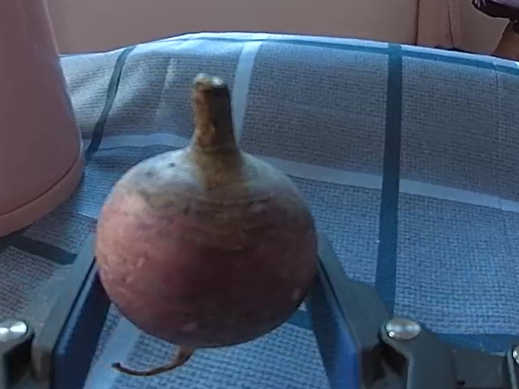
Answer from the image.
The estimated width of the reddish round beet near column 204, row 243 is 1.9 inches.
